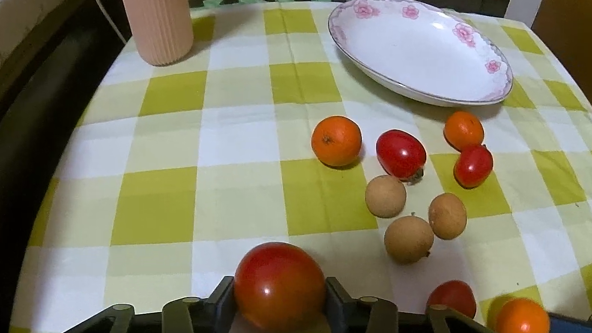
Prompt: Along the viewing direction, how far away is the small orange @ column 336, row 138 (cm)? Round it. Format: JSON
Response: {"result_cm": 19}

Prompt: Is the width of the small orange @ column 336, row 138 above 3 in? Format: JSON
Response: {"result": false}

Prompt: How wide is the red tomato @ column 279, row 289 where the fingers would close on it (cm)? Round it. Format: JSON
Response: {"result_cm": 4}

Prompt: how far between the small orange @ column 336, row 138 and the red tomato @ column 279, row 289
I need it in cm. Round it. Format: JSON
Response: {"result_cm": 11}

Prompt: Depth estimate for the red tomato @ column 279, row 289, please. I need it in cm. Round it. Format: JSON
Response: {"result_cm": 13}

